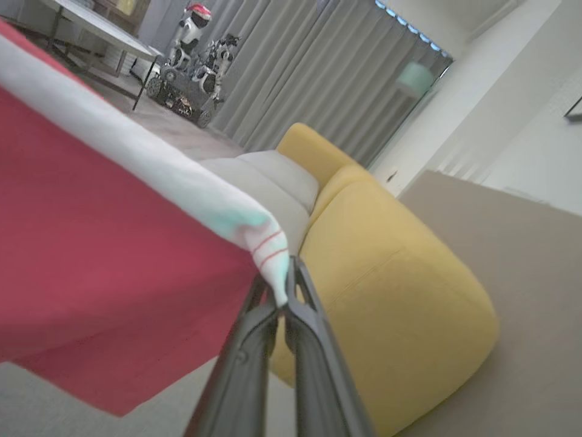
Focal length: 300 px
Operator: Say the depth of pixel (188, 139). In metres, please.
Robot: 2.696 metres
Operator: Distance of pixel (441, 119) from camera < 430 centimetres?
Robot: yes
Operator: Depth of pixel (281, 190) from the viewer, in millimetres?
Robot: 1617 millimetres
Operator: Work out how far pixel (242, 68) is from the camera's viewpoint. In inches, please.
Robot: 142.7 inches
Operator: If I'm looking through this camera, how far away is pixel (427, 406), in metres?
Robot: 0.538 metres
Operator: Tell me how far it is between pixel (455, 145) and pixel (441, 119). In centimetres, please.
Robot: 53.4 centimetres
